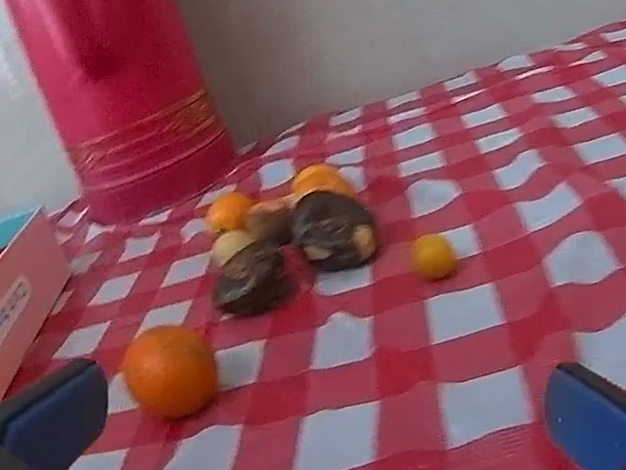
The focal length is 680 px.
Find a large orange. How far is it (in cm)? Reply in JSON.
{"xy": [171, 371], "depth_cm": 26.2}
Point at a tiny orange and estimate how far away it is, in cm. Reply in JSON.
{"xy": [226, 211], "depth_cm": 42.3}
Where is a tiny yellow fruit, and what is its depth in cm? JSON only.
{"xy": [433, 256], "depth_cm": 30.1}
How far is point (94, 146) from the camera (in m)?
0.53
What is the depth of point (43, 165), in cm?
69.8
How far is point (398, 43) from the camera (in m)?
0.64
